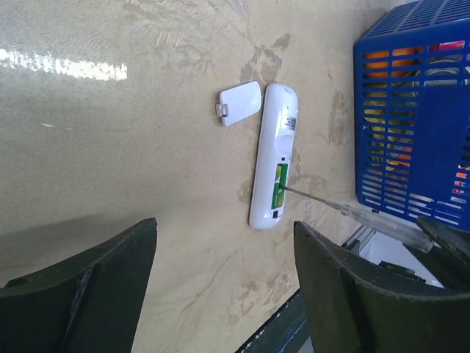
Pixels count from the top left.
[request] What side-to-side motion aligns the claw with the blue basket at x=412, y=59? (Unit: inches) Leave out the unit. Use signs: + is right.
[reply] +9.9
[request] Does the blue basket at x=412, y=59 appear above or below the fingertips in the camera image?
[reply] above
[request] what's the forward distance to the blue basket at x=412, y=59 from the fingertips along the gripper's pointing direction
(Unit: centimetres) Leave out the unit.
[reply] 30.4
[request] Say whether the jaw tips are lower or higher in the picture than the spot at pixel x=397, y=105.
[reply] lower
